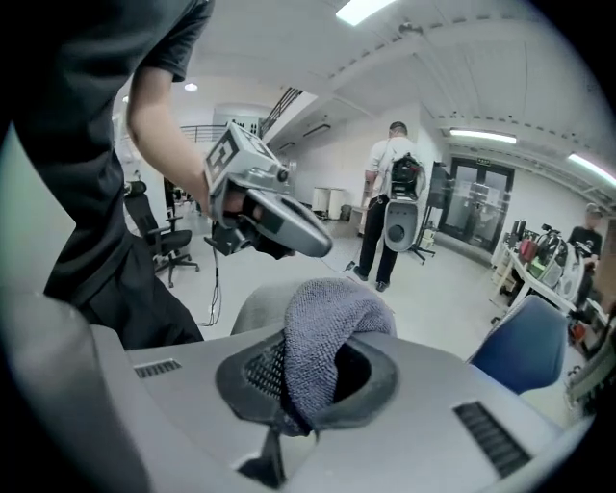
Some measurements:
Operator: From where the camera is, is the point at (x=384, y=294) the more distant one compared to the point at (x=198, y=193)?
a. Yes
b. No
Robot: a
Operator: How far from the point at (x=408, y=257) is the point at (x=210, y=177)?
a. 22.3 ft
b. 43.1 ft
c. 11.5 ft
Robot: c
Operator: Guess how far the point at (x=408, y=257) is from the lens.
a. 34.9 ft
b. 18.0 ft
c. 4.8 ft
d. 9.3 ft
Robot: d
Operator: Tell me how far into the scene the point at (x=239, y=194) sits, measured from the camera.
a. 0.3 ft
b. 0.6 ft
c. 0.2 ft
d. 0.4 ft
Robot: d
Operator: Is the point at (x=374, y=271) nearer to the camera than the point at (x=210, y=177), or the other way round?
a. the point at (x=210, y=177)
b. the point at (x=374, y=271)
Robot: a
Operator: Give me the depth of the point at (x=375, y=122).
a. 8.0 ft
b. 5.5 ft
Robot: a
